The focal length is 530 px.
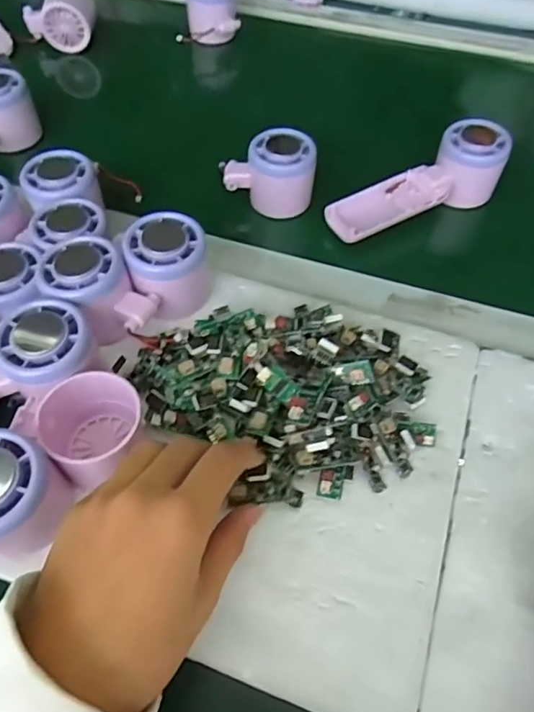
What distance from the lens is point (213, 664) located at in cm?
26.5

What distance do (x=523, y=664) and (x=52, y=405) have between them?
285 millimetres

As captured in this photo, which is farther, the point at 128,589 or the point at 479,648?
the point at 479,648

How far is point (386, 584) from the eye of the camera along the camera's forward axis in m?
0.292

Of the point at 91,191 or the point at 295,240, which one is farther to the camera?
the point at 295,240

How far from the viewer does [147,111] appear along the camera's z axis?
0.678 m

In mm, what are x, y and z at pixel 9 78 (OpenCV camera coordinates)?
(-234, -253, 483)

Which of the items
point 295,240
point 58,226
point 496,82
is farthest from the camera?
point 496,82

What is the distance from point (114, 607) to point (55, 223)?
273 mm

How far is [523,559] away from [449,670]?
0.242 feet

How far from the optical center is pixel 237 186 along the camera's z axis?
455 mm

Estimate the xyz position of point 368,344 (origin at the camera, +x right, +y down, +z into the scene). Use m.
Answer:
(0.068, -0.008, 0.355)

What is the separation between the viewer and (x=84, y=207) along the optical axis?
0.391 m

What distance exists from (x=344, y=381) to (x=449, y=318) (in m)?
0.126

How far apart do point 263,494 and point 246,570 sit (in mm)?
41

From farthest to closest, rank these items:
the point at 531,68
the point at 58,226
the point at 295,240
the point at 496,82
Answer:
the point at 496,82 → the point at 531,68 → the point at 295,240 → the point at 58,226

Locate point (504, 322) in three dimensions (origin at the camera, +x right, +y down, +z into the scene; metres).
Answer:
(0.179, -0.026, 0.401)

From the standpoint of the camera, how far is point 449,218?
0.490 m

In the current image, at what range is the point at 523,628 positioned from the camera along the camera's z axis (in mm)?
277

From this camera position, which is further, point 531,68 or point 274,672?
point 531,68

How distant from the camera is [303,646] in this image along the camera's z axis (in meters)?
0.276

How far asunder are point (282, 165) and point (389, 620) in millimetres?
337

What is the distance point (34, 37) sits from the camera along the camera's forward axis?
61.7 cm
